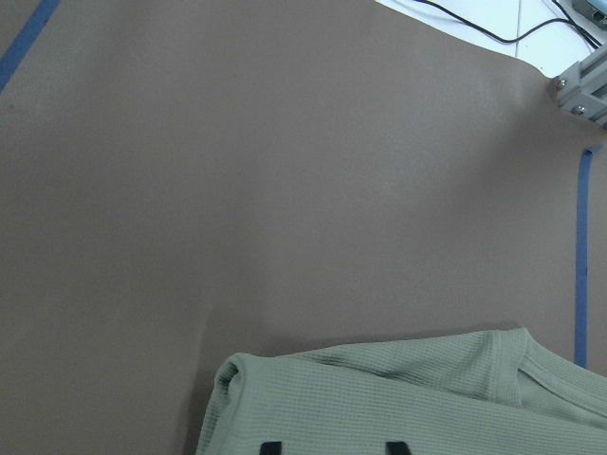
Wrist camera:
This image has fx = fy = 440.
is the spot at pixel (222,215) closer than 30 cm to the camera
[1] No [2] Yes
2
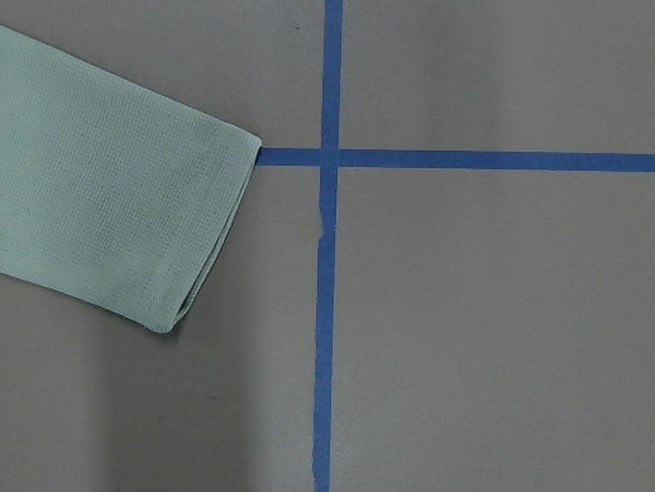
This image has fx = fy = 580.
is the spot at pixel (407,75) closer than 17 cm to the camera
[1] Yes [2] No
2
